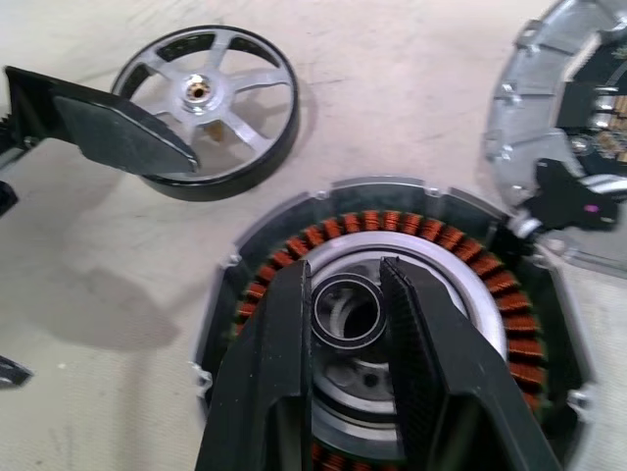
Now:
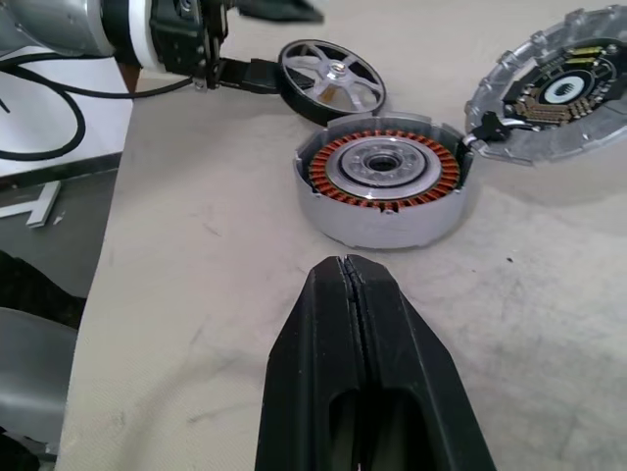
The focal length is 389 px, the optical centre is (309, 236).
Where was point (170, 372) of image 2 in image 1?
out of view
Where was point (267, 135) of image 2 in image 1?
[155, 213]
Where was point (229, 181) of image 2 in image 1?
[111, 327]
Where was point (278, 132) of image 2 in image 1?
[171, 204]
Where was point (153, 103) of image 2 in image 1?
out of view
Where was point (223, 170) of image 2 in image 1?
[97, 303]
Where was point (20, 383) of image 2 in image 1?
out of view
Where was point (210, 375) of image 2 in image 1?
out of view
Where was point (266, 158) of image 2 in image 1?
[163, 264]
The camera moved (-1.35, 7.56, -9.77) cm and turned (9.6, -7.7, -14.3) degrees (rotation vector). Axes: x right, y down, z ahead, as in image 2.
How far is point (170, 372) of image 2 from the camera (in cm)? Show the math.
Same point in image 1: out of view, so can't triangulate
Estimated depth ≈ 16.2 cm
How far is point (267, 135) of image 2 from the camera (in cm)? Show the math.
Same point in image 1: (155, 213)
Lens distortion: small
Corrected for the turn = (155, 213) rotated by (-9.6, 7.7, 14.3) degrees = (215, 248)
Shift in y = 248 - 135 = 113 px
Pixels from centre = 248 - 236 = 12 px
Depth = (focal length · move down - pixels from centre · move ahead) / shift = (389 · 7.56 - 12 · (-9.77)) / 113 = (2940.84 - (-117.24)) / 113 = 3058.08 / 113 = 27.1 cm
